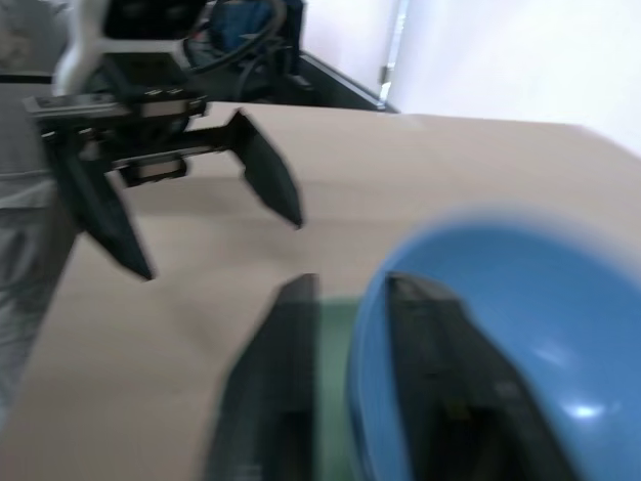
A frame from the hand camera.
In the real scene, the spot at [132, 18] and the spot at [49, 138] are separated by 0.068 meters, point to point.
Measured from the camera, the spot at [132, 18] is 0.183 meters away.
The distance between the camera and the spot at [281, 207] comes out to 0.211 meters.
